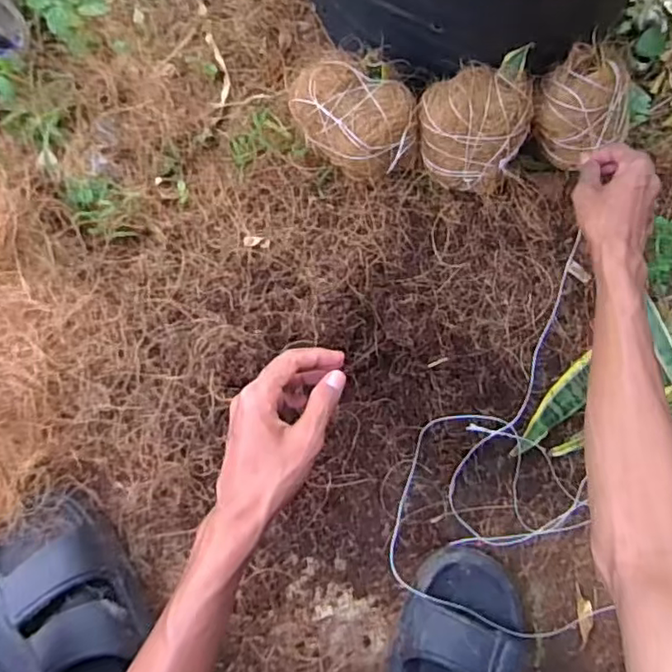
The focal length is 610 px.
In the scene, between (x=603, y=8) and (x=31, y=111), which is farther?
(x=31, y=111)

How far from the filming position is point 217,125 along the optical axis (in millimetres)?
614

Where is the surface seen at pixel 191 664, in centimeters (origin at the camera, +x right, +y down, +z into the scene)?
(-7.9, 18.8, 38.1)

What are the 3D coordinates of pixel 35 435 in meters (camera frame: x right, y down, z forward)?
(-0.253, 0.083, 0.582)

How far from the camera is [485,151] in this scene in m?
0.532

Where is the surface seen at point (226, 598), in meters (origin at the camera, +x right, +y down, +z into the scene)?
(-0.062, 0.156, 0.393)

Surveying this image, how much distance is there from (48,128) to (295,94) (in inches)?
9.07

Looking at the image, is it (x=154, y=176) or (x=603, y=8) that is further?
(x=154, y=176)

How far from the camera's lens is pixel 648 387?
400 mm

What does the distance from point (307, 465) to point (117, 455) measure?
0.267m

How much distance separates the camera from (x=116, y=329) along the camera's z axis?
0.596 m

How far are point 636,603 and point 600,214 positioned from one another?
29.2 centimetres

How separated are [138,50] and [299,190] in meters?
0.208

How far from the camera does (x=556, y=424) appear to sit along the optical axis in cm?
57.0

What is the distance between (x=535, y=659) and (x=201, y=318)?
45.3 cm

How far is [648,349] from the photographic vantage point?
0.416 meters

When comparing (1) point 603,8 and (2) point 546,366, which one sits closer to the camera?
(1) point 603,8

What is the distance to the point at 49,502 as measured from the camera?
584 millimetres

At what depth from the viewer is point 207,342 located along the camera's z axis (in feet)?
1.884

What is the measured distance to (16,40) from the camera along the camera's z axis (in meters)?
0.631

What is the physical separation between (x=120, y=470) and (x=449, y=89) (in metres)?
0.454
